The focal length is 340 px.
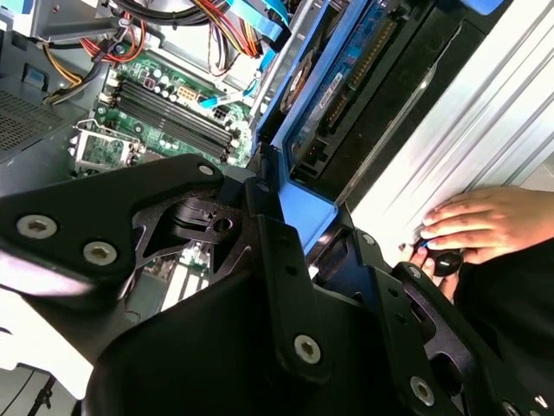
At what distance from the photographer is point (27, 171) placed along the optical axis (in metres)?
0.311

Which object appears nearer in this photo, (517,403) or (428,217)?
(517,403)

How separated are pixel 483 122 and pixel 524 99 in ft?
0.158

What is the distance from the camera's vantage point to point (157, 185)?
0.091 metres

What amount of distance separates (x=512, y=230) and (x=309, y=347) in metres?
0.453

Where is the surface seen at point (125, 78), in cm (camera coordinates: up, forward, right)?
(13.7, 36.4, -16.1)

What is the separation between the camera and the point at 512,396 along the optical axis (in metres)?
0.082

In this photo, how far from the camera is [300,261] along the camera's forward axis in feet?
0.286

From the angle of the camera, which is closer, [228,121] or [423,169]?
[228,121]

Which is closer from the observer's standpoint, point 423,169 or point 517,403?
point 517,403

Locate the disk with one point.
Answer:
[339, 80]

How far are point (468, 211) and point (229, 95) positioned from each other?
326 millimetres

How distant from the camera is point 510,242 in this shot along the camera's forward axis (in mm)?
422

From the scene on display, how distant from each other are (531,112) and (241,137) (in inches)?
13.55

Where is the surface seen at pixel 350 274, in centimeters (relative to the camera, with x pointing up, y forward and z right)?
(-2.2, 11.2, 2.4)

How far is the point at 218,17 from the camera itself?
287 millimetres

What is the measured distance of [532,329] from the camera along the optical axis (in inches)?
22.92

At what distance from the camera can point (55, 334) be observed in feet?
0.199
